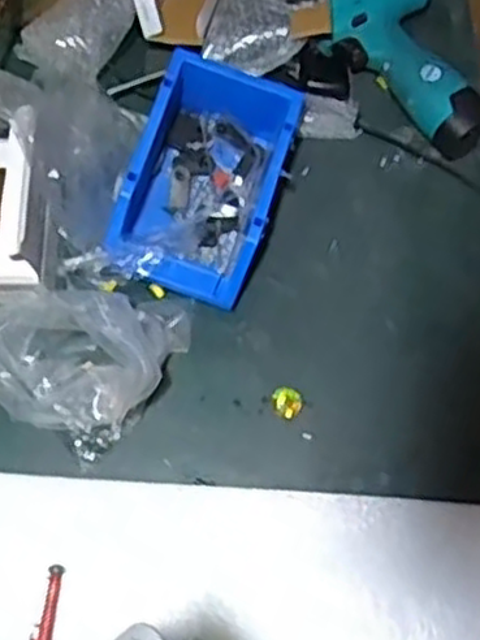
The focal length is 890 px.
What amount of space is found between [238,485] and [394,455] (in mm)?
125

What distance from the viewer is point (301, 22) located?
75.5 centimetres

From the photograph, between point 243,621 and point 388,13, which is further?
point 388,13

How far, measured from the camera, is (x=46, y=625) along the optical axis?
0.644 metres

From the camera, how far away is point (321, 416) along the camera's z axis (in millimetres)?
706

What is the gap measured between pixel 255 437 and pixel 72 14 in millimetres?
391

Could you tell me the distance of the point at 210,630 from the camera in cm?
63.6

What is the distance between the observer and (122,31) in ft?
2.480

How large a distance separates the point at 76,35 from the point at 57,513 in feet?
1.327

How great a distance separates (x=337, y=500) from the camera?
641mm

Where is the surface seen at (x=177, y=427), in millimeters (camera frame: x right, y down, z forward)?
(-49, 82, 696)

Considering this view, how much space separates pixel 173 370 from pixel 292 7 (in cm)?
33.4

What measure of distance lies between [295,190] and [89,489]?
1.005 ft

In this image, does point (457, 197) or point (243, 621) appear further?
point (457, 197)

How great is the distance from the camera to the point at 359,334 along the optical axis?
728mm

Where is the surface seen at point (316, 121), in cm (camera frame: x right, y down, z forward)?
(6.7, -17.5, 76.9)

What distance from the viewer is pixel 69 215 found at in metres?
0.686

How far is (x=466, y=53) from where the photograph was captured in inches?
32.23

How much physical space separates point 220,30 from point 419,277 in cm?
27.6

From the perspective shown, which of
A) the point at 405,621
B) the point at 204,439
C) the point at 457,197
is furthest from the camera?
the point at 457,197

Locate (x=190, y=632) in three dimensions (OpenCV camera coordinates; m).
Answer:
(-0.035, 0.217, 0.638)

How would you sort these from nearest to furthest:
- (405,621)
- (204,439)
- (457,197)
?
(405,621)
(204,439)
(457,197)

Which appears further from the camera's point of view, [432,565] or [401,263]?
[401,263]
